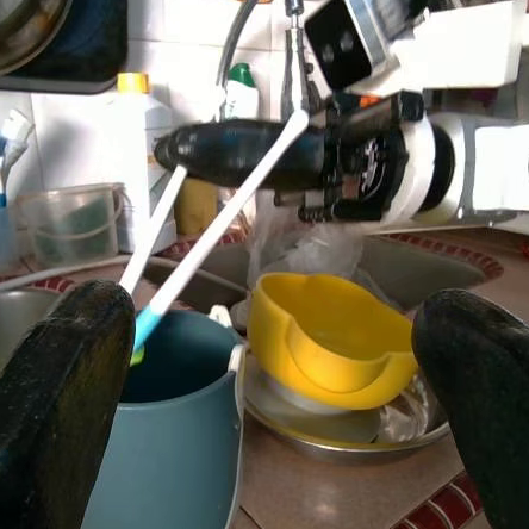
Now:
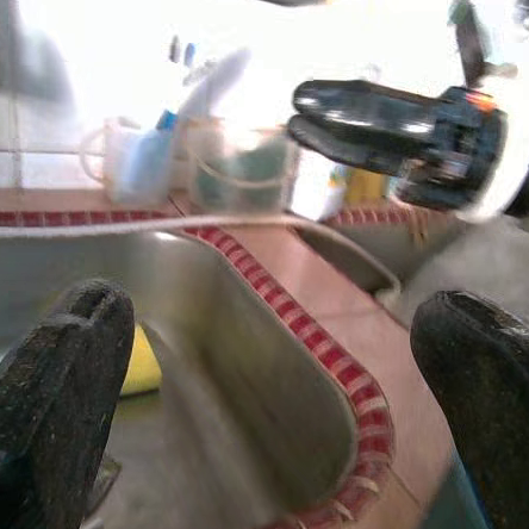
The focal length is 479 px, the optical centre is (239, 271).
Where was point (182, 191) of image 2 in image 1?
[32, 255]
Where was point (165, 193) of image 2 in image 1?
[15, 259]
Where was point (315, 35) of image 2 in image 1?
[114, 111]
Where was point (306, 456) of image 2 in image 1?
hidden
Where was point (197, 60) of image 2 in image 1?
[8, 148]
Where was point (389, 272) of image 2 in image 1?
[236, 285]
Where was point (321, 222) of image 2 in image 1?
[155, 254]
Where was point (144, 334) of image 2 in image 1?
hidden
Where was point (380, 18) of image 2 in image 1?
[174, 88]
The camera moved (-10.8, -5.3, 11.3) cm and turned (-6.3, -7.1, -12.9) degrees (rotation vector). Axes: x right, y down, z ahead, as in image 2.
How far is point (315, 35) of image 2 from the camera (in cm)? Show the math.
Match in image 1: (114, 111)
Lens distortion: small
Corrected for the turn = (114, 111) rotated by (6.3, 7.1, 12.9) degrees = (216, 36)
Parallax in x = 216 - 315 = -99 px
Pixels from centre = 216 - 239 = -23 px
Depth = (focal length * move right - pixels from centre * move ahead) / parallax = (479 * (-10.8) - (-23) * 11.3) / (-99) = (-5173.2 - (-259.9)) / (-99) = -4913.3 / (-99) = 49.6 cm
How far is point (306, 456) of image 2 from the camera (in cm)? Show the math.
Match in image 1: hidden, so can't triangulate
Estimated depth ~ 33.0 cm
